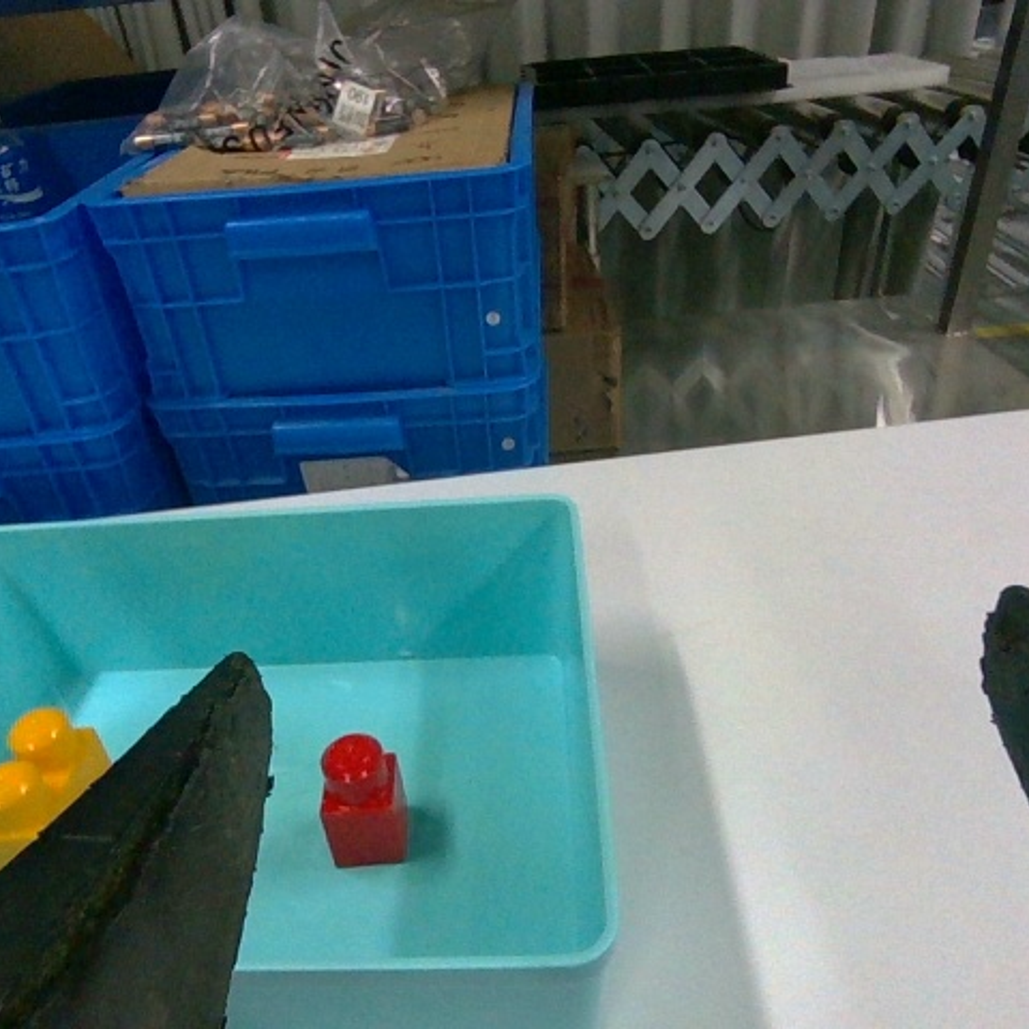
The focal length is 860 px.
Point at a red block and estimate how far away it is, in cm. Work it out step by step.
Pixel: (361, 800)
Edges: (355, 733), (370, 865)
Apparent size = sqrt((370 - 355)**2 + (865 - 733)**2) = 133 px
Physical size ~ 5.6 cm
Depth = focal length * physical size / apparent size = 860 * 5.6 / 133 = 36.2 cm
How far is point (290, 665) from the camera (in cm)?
48.5
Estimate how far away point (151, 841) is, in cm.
7.0
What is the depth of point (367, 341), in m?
0.660
